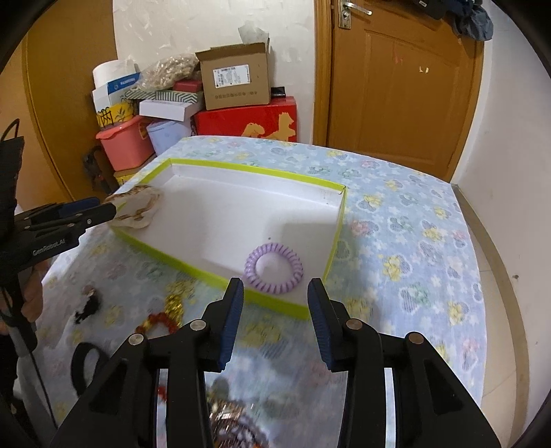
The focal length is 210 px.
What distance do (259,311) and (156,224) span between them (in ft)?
0.579

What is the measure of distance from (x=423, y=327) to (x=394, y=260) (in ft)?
0.258

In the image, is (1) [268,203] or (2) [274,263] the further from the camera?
(1) [268,203]

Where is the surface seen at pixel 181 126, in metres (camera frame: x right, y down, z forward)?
(-0.344, -0.387, 0.666)

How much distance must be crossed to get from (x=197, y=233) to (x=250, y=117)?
25.27 inches

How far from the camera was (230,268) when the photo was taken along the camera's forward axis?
0.651 feet

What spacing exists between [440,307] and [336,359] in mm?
171

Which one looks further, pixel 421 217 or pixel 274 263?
pixel 421 217

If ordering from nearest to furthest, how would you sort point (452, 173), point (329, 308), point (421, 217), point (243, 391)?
point (329, 308) < point (243, 391) < point (421, 217) < point (452, 173)

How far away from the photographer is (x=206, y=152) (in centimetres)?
37.5

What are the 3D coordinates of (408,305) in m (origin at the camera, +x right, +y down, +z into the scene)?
(0.125, 0.070, 0.161)

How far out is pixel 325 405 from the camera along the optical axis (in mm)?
112

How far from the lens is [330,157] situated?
0.338 metres

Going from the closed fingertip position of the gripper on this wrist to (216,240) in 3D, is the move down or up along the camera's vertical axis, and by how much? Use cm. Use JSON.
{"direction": "up", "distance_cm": 2.7}

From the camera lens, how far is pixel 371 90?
68.8cm

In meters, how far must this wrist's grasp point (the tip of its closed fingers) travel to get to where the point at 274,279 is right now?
0.057

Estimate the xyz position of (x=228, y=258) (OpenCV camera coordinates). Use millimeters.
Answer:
(-45, 27, 207)

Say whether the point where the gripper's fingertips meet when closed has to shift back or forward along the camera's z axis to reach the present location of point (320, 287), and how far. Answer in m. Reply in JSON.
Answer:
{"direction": "back", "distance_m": 0.024}

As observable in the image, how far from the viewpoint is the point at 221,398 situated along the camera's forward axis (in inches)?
4.67

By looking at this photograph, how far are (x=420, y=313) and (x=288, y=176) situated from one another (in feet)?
0.690

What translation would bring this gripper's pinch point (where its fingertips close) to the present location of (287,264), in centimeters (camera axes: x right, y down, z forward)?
(1.1, -0.5, 6.7)

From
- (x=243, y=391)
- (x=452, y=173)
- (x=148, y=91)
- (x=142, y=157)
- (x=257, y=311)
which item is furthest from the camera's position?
(x=452, y=173)

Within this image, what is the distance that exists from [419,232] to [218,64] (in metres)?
0.776

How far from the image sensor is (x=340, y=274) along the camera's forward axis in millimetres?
190

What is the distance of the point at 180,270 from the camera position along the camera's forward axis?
0.196m

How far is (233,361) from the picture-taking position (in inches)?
5.54

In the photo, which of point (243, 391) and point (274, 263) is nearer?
point (243, 391)
